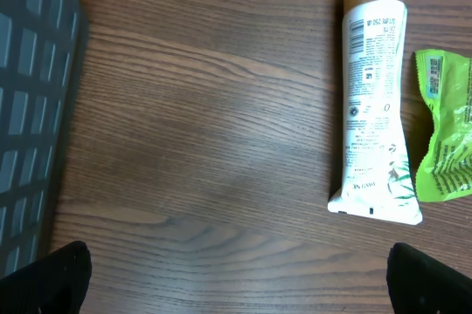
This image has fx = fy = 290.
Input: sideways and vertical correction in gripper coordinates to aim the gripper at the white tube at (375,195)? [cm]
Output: 11.9 centimetres right, then 6.3 centimetres down
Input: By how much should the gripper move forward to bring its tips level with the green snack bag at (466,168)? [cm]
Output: Approx. 15.5 centimetres
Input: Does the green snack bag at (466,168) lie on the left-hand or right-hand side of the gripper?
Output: Right
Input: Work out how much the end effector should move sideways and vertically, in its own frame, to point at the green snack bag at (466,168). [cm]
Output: 21.0 centimetres right, then 4.9 centimetres down
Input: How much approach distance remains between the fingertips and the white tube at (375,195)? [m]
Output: Approx. 0.132 metres
